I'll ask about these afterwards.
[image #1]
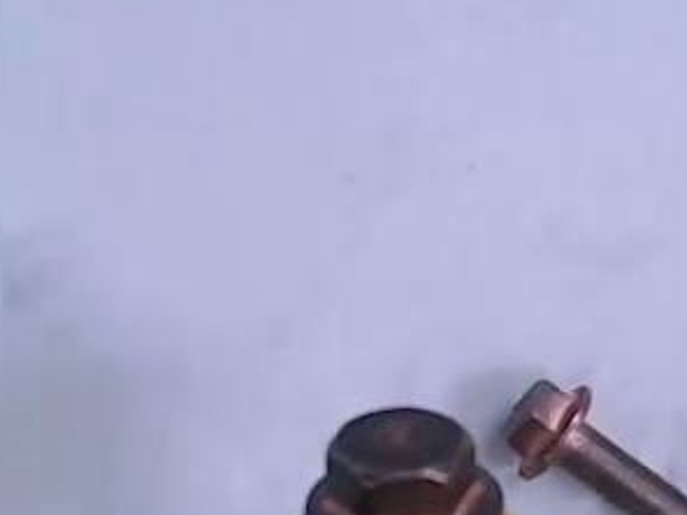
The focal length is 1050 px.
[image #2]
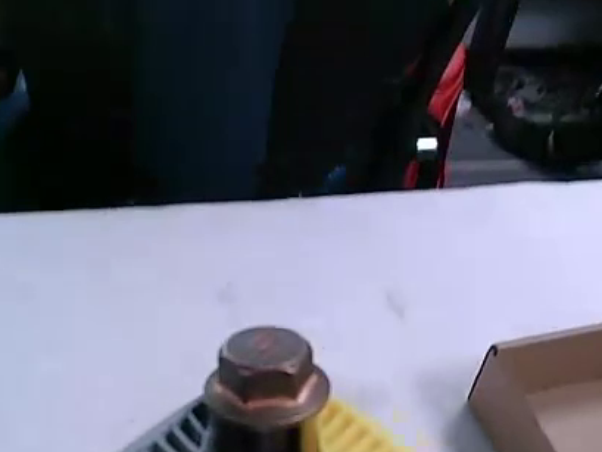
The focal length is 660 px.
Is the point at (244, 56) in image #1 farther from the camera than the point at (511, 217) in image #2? no
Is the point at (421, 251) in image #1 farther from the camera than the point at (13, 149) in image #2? no
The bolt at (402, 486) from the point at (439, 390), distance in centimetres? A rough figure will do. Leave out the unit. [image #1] 9
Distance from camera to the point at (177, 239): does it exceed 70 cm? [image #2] no
